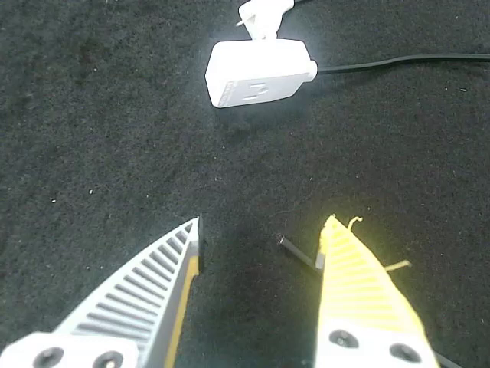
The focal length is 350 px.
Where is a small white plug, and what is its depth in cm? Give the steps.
Pixel: (249, 72)
Opposite edges: (205, 76), (315, 63)
Span in pixels = sqrt((315 - 205)^2 + (76 - 63)^2) = 111 px
Real span ≈ 5.9 cm
Depth = focal length * real span / span in pixels = 350 * 5.9 / 111 = 18.6 cm
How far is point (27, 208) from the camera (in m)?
0.16
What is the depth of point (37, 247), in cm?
16.0
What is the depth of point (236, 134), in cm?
19.4
